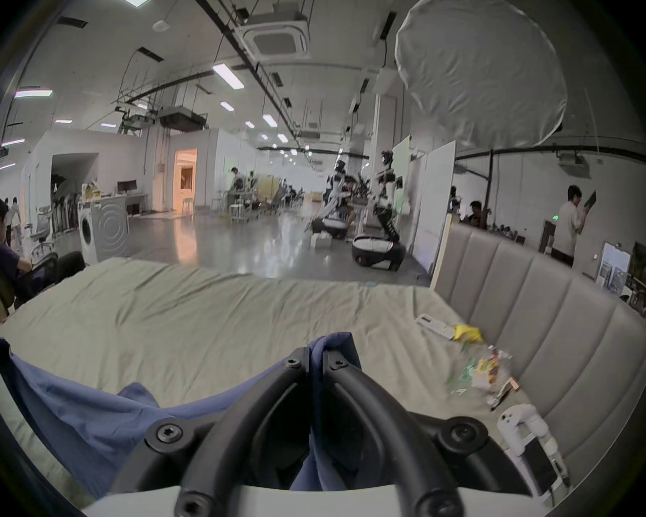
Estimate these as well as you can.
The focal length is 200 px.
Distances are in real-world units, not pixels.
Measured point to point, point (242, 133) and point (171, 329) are 26.4 ft apart.
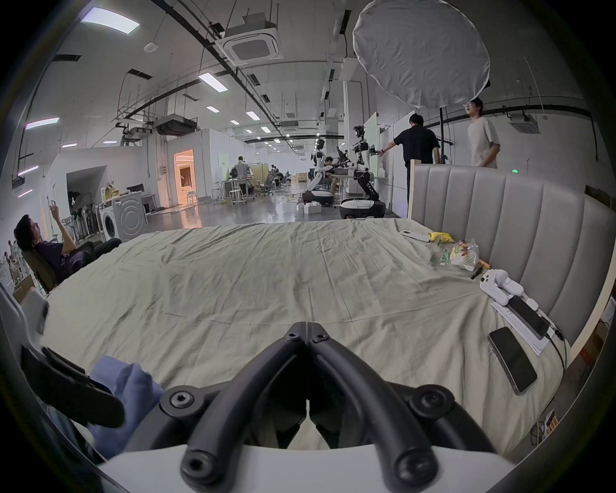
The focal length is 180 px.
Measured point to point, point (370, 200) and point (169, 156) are 25.4 ft apart.
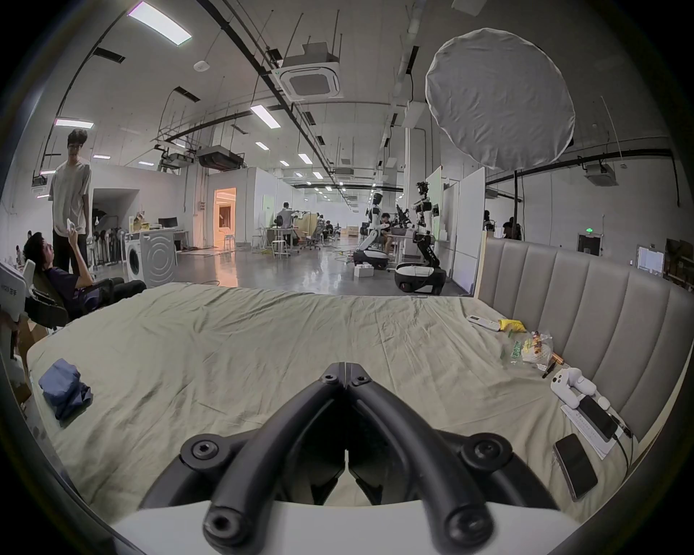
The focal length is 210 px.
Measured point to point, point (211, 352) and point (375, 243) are 13.7 ft apart.
